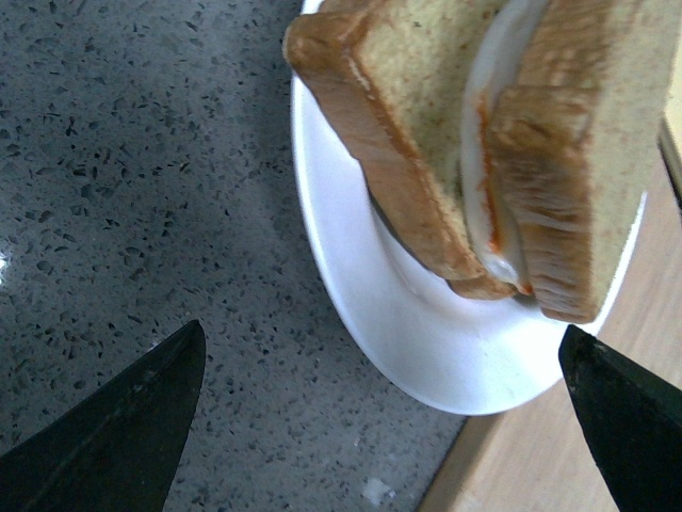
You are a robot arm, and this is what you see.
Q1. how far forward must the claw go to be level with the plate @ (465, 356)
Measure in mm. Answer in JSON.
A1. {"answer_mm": 43}

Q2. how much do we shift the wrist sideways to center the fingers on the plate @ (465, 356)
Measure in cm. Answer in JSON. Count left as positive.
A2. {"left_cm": -3.7}

